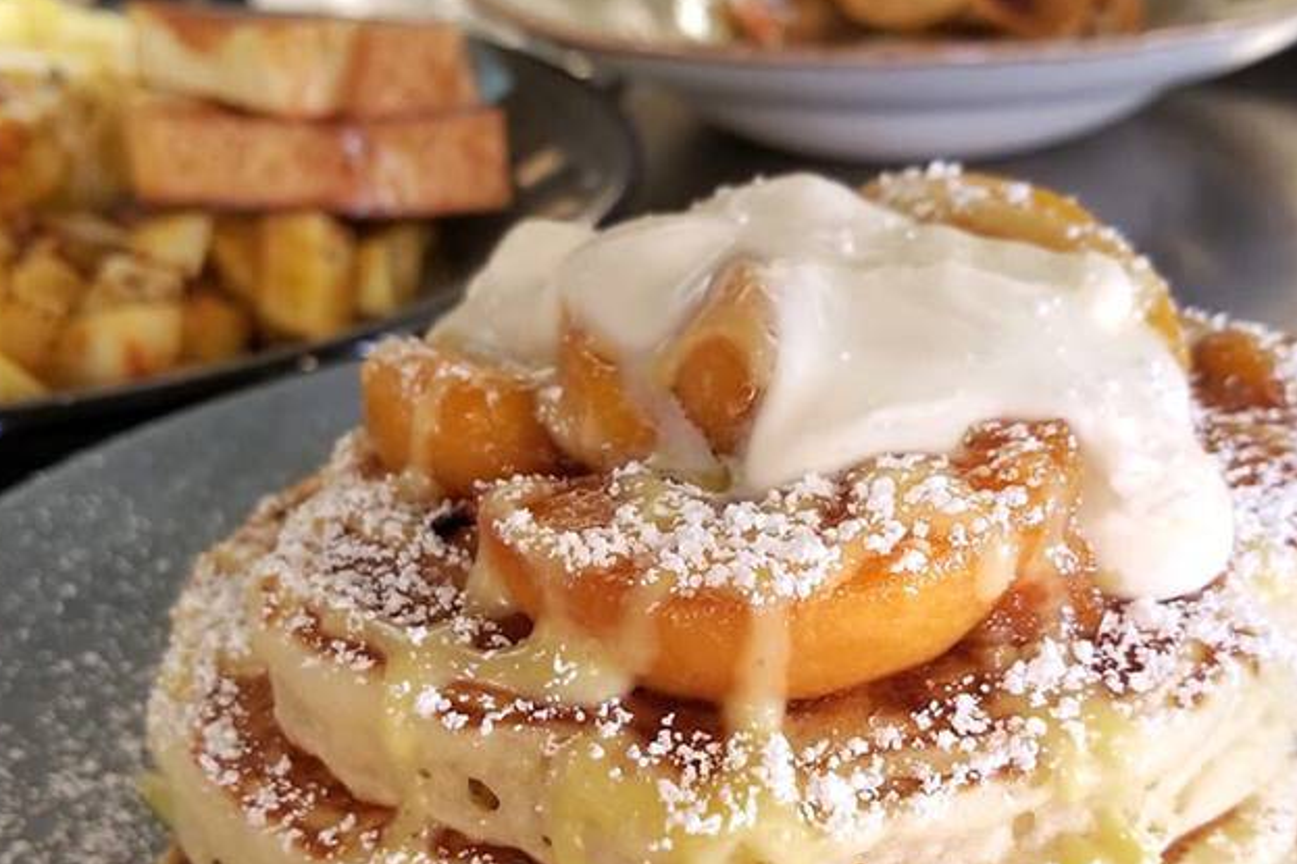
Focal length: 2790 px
<question>What's the depth of the caramelized peach slice located at (785,565) in this frame? In m, please. Answer in a sentence.</question>
<answer>That's 0.311 m.</answer>
<question>Need the caramelized peach slice located at (785,565)'s length. In m, please. Tell me briefly.</question>
<answer>About 0.064 m.</answer>
<question>how far is it the pancake located at (767,844) to the caramelized peach slice located at (785,565)
In m, please. Tell me briefly.</question>
<answer>approx 0.031 m</answer>
